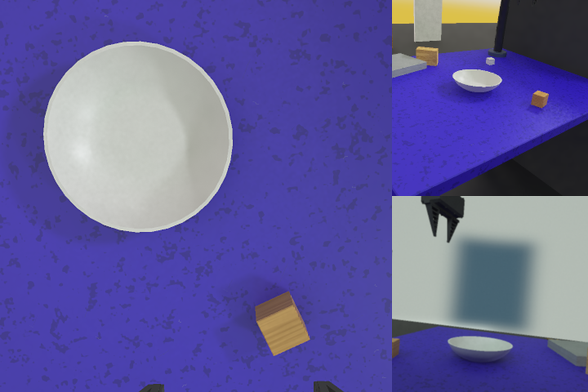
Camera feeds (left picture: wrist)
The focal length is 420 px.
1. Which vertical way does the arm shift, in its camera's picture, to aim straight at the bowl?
To point right at the bowl, the image-frame shift for the gripper is up.
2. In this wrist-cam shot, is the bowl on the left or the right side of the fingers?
Compared with the jaws, the bowl is off to the left.
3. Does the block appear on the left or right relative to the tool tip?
The block lies to the gripper's right.
